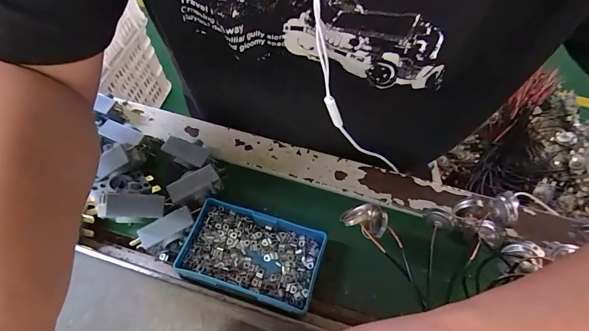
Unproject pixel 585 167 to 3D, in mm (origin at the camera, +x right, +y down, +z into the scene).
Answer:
(516, 4, 621)

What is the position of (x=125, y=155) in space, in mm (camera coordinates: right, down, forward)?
(-154, -9, 320)

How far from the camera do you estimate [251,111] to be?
375mm

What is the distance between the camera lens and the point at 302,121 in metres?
0.368

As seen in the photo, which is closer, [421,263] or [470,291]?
[470,291]

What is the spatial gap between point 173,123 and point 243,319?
22.1 cm

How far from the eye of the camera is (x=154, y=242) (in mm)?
303

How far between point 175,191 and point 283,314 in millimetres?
144

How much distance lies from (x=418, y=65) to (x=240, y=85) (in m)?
0.189

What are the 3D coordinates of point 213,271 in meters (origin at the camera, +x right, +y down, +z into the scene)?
(-0.070, 0.091, 0.301)

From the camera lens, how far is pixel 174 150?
1.120 feet

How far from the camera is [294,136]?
372 mm

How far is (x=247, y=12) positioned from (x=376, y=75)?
107mm

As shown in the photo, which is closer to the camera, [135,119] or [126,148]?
[126,148]

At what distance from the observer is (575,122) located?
79.6cm

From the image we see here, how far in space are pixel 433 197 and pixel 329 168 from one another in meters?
0.105

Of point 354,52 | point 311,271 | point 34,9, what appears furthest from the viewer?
point 311,271

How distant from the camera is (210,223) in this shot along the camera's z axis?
0.319m

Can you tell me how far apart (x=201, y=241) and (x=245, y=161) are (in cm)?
9.5

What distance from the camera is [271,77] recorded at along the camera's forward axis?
1.194 ft

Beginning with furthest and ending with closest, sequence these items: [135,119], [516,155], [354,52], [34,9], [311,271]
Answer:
[516,155] → [135,119] → [311,271] → [354,52] → [34,9]

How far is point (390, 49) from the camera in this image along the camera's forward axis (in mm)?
244
